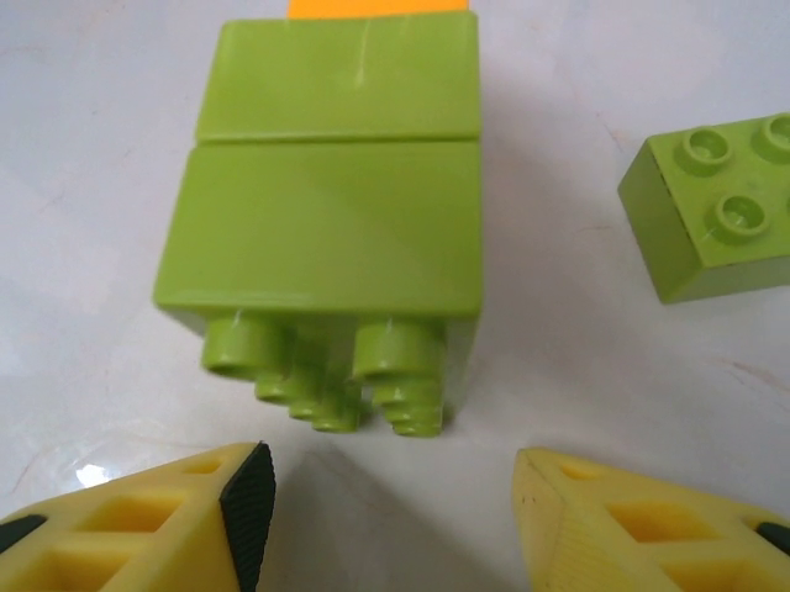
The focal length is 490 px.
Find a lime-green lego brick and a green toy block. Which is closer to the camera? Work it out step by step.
Lime-green lego brick: at (393, 77), depth ≈ 6.1 cm
Green toy block: at (706, 190), depth ≈ 9.6 cm
Depths: 6.1 < 9.6
Closer: lime-green lego brick
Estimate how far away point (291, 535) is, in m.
0.094
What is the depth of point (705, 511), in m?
0.067
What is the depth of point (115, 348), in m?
0.113
